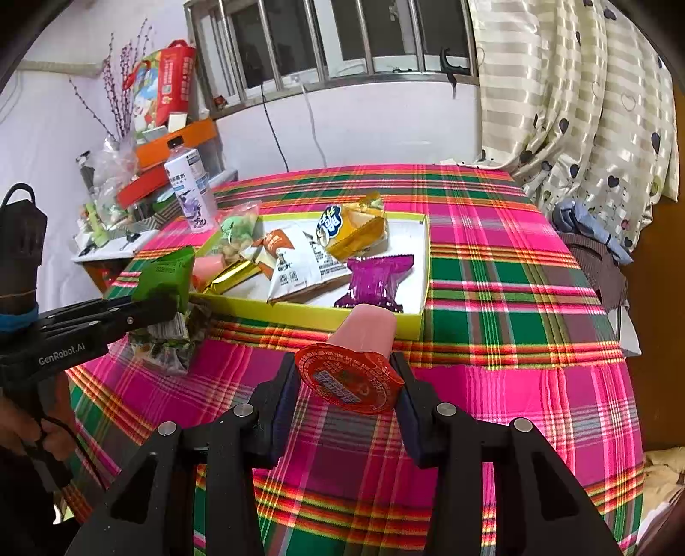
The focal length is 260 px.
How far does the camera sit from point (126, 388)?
203 mm

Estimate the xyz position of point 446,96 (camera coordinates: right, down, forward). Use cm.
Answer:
(27.8, -51.7, 51.9)

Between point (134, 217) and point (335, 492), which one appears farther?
point (134, 217)

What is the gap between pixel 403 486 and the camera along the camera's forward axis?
0.127 m

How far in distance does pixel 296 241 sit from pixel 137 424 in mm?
241

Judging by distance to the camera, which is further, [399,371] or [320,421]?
[320,421]

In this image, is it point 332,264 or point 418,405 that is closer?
point 418,405

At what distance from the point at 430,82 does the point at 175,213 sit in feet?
2.524

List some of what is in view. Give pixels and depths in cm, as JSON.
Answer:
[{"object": "pink jelly cup", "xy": [364, 338], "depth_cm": 11.2}]

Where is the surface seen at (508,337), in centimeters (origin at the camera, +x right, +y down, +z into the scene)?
(14.2, 4.0, 18.9)

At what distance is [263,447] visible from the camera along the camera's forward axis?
65mm

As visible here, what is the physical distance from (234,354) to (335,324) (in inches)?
3.90

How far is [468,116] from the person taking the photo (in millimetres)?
539

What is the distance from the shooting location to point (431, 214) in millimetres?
351

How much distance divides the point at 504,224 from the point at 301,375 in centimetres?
34.5

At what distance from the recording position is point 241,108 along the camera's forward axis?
2.186 ft

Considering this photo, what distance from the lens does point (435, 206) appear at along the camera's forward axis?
36.7cm

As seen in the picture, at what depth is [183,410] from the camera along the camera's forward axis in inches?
7.27
